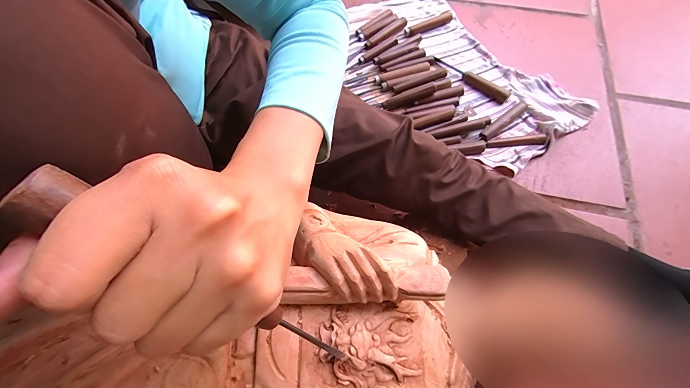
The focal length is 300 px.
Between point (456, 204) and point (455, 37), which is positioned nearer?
point (456, 204)

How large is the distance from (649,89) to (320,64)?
874 mm

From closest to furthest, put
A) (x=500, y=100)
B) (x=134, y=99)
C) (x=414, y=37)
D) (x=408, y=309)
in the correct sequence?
1. (x=134, y=99)
2. (x=408, y=309)
3. (x=500, y=100)
4. (x=414, y=37)

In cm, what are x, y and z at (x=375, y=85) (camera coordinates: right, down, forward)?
(6.6, -23.2, 64.0)

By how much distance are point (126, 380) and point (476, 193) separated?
380 millimetres

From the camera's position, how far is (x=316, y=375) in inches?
7.69

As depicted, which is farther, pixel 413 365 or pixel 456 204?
pixel 456 204

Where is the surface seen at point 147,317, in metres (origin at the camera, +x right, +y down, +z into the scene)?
(-0.061, 0.038, 0.091)

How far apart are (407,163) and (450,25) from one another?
565 millimetres

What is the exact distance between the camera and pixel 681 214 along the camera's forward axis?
0.53 meters

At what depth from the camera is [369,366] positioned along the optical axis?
197 mm

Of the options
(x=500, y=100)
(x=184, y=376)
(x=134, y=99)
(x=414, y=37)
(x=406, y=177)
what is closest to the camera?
(x=134, y=99)

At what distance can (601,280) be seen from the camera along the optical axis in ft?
0.86

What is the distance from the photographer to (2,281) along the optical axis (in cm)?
8.1

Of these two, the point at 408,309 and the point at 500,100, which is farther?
the point at 500,100

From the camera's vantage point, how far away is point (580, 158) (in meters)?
0.57

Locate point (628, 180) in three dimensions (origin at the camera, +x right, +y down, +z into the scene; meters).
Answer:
(0.523, -0.024, 0.551)

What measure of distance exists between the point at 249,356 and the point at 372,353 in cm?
8.2

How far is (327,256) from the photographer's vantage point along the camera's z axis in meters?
0.20

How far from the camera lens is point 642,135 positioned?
0.60m

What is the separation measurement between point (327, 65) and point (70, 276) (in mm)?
197

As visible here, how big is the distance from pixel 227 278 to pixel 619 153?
753 millimetres

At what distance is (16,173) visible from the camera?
0.11 metres
